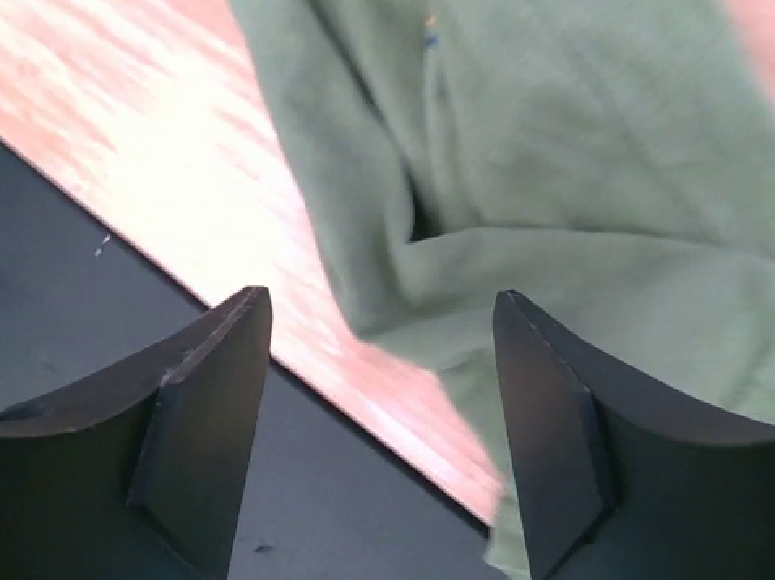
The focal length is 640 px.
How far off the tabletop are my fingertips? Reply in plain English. The drop is 7.4 cm.
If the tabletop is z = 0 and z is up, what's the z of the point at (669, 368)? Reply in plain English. It's 0.0 cm up.
